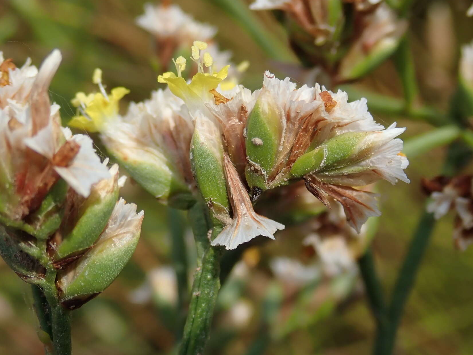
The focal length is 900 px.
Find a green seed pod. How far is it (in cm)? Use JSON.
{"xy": [101, 258], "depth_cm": 4.1}
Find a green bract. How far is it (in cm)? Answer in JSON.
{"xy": [262, 139], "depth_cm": 4.0}
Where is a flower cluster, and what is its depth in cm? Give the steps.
Location: (249, 145)
Edges: (73, 121), (407, 163)
Apparent span = sqrt((407 - 73)**2 + (163 - 121)**2) = 337 px
True span ~ 1.5 cm
Depth = focal length * true span / apparent span = 900 * 1.5 / 337 = 4.0 cm
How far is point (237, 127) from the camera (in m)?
0.041
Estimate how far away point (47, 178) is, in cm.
3.9
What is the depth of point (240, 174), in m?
0.042
